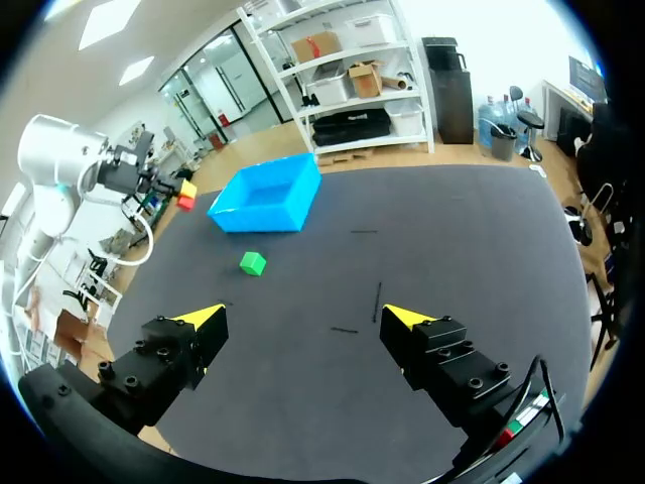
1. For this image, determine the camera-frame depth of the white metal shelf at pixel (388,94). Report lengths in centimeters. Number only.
126.6
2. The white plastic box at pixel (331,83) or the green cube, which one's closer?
green cube
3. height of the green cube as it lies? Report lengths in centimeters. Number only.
2.7
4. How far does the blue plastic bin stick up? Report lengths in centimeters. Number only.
7.2
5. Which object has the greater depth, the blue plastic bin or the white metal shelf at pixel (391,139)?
white metal shelf
